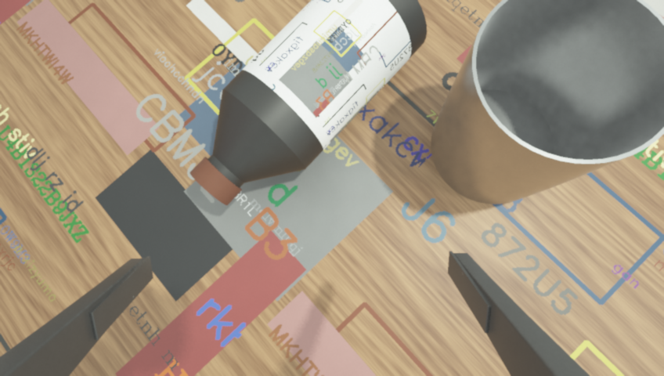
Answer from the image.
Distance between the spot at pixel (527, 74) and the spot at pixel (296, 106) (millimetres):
147
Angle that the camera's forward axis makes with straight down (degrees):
12
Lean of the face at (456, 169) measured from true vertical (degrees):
1
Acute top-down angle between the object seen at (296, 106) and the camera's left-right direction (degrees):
47
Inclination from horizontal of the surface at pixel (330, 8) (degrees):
14
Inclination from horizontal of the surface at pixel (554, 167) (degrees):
90
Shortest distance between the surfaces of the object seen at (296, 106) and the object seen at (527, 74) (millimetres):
35
